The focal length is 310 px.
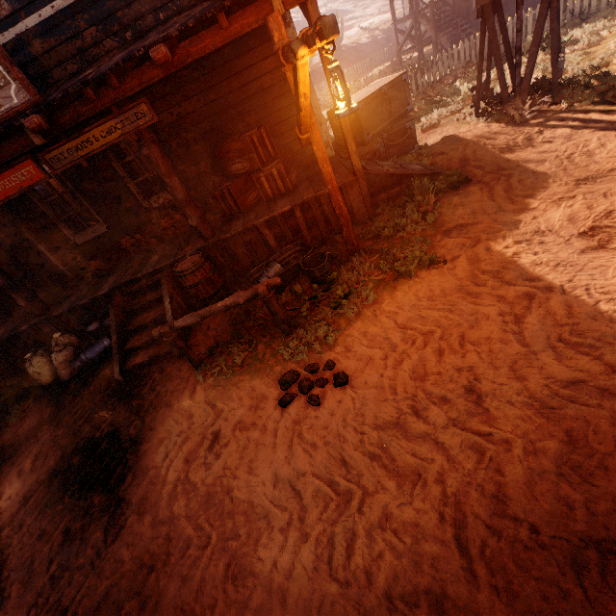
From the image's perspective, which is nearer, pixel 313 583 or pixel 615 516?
pixel 615 516

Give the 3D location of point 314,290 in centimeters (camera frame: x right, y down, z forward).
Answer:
(11, -30, 521)

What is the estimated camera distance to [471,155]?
20.4 ft

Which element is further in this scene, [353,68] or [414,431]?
[353,68]

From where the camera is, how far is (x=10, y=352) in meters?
6.88

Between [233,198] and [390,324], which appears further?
[233,198]

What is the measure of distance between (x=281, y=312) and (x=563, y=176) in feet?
16.4

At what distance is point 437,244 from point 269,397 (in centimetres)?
345

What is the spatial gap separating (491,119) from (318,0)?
65.5 metres

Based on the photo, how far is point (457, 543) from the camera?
87.4 inches

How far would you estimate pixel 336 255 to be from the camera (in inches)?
221

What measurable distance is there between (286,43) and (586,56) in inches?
406

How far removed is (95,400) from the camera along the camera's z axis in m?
5.32

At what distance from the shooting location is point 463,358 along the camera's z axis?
3258mm

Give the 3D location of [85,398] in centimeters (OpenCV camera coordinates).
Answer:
(-397, 162, 549)

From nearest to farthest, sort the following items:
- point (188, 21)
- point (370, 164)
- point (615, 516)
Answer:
point (615, 516)
point (188, 21)
point (370, 164)

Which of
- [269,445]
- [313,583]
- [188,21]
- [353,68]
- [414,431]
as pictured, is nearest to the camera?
[313,583]

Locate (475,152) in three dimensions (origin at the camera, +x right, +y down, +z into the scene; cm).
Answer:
(340, -314, 623)

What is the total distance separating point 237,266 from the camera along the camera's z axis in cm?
636

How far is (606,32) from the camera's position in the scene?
921 centimetres

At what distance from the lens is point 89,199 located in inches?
274

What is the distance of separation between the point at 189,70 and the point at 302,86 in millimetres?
4049

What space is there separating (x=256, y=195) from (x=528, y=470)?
6273 mm
